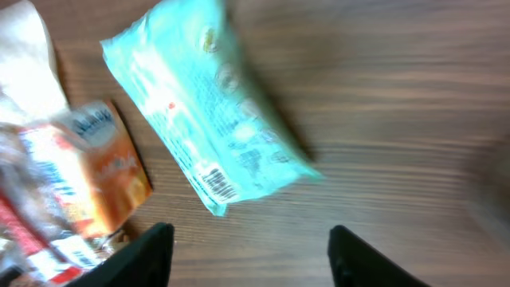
Would light from a torch held at the barcode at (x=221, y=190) have to travel right or left across the picture to reach the packet at (x=80, y=148)?
=> Left.
To widen the gap between the packet at (x=80, y=148) and the barcode by moving only the barcode, should it be shoved right or left in the image?
=> Right.
